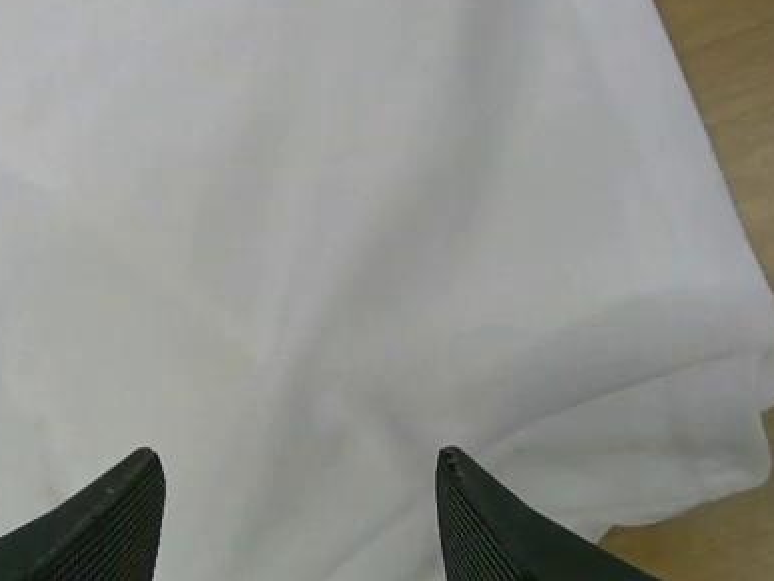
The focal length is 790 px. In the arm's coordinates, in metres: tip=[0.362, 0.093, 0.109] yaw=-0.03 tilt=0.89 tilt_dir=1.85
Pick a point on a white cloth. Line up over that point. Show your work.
White cloth: at (296, 188)
Where the gripper would land: (415, 415)
Offset right in the image ≈ -0.037 m
Offset up in the image ≈ 0.070 m
Image right, in the arm's axes = (cos(yaw), sin(yaw)) = (cos(-0.03), sin(-0.03)) = (1.000, -0.030)
Image up, in the arm's axes = (-sin(yaw), cos(yaw)) = (0.030, 1.000)
Move = offset right × image right + offset up × image up = -0.037 × (1.000, -0.030) + 0.070 × (0.030, 1.000) = (-0.035, 0.071) m
Target = tip + move = (0.362, 0.093) + (-0.035, 0.071) = (0.327, 0.164) m
Distance to move = √((-0.035)² + 0.071²) = 0.079 m
Lined up already (within 0.02 m)? 0.079 ≥ 0.02, so no
